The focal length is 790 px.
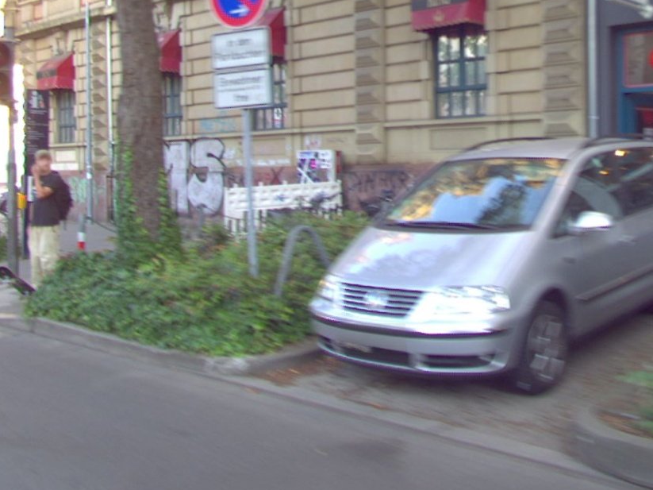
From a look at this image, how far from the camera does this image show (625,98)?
10.7 metres

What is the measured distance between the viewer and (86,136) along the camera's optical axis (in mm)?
19926

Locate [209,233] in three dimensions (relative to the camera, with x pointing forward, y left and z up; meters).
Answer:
(9.98, 1.39, 0.16)

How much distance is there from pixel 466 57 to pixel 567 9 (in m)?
2.02

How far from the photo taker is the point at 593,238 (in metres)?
5.67

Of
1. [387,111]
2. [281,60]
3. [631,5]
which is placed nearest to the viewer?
[631,5]

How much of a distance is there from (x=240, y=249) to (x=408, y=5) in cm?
643

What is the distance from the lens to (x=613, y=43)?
417 inches

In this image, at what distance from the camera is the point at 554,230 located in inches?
211

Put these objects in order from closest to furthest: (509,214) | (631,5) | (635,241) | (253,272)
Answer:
(509,214)
(635,241)
(253,272)
(631,5)

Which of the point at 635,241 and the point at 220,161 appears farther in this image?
the point at 220,161

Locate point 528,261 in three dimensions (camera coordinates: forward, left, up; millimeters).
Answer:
(5149, -1345, -111)

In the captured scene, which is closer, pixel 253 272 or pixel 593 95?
pixel 253 272

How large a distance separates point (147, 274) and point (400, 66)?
6726 mm

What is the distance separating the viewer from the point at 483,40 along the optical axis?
39.4 feet

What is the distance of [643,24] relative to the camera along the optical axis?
10.3 metres

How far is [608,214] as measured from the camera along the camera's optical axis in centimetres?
550

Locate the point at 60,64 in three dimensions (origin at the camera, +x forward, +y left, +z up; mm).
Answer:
(20979, 6767, 4549)

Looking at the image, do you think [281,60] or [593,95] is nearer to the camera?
[593,95]

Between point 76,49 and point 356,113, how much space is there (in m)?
10.4

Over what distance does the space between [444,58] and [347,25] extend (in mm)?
2286

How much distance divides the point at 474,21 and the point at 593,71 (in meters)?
2.83

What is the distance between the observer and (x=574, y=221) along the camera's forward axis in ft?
18.4
